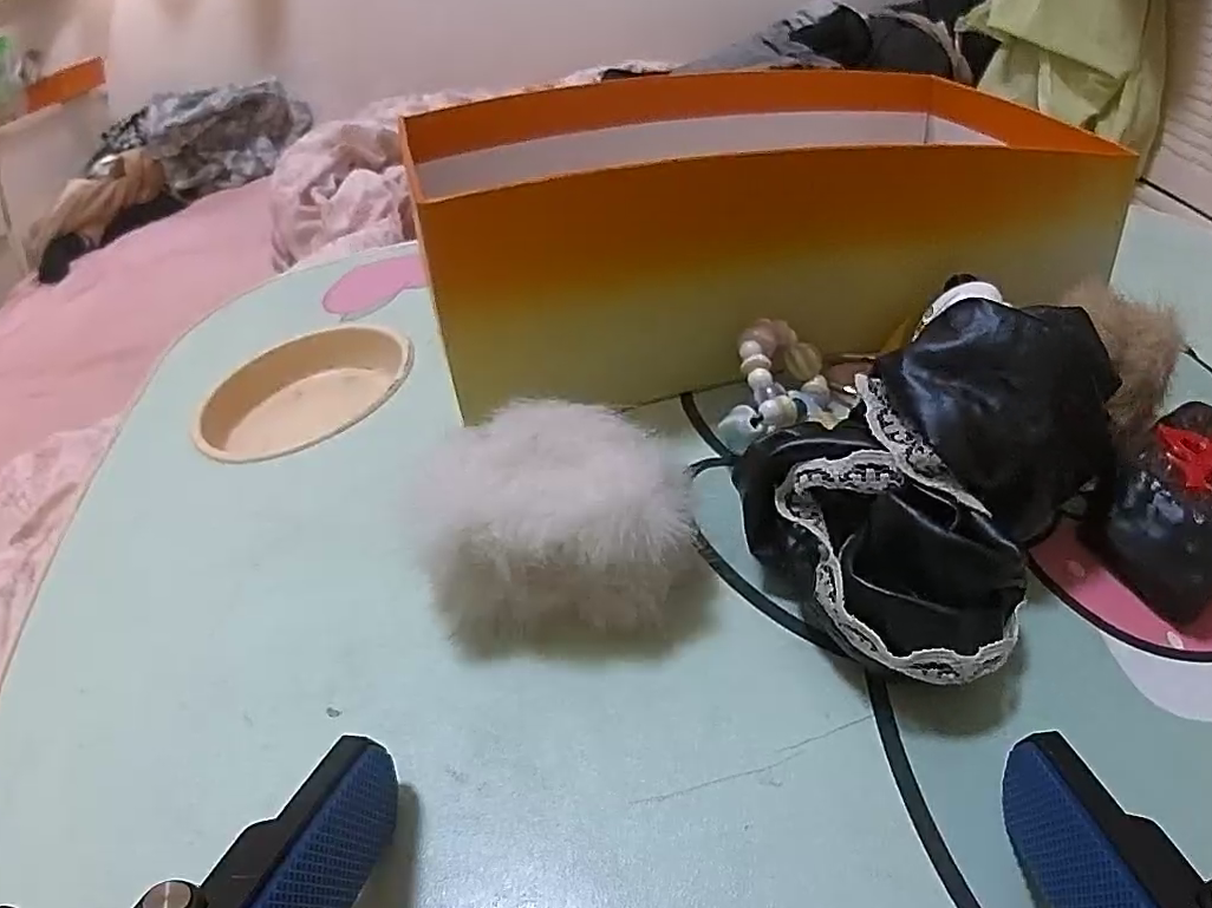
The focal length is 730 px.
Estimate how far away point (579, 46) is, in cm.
114.0
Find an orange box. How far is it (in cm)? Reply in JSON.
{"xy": [605, 234], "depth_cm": 16.5}
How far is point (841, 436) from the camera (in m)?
0.131
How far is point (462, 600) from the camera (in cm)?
13.0
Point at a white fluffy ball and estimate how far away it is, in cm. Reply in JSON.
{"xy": [559, 516], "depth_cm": 12.3}
